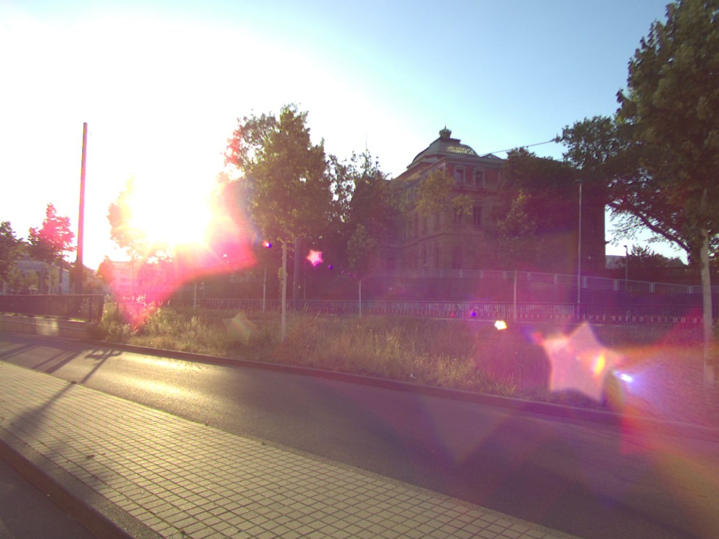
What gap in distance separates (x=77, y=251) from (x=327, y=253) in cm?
2645

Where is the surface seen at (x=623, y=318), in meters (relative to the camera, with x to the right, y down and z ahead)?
(16.38, 2.99, 30.92)

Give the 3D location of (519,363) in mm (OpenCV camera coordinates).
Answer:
(3014, 1717, 9401)

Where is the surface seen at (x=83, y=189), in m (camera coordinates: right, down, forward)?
(-13.75, -3.87, 25.43)

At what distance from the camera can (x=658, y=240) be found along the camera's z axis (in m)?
59.4

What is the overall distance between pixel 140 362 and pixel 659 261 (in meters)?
47.3

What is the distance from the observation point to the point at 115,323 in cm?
2052

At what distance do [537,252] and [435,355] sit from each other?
15232 mm

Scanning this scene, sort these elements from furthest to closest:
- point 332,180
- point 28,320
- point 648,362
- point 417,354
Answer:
1. point 28,320
2. point 332,180
3. point 417,354
4. point 648,362

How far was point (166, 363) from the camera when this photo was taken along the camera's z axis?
11.7 metres

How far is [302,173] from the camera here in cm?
1399

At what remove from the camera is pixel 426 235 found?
234 ft

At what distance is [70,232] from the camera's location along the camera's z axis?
93.7 ft

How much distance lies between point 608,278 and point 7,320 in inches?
1887

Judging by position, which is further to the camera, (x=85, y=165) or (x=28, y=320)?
(x=85, y=165)

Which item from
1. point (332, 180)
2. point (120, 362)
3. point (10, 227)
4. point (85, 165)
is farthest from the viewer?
point (10, 227)

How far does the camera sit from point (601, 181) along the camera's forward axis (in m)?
53.0

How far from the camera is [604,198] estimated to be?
52.5 metres

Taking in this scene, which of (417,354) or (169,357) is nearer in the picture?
(417,354)

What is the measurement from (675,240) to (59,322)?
6156 centimetres

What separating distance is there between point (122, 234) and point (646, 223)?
5775 cm

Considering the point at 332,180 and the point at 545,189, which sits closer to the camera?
the point at 332,180

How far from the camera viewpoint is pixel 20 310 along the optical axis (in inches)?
987
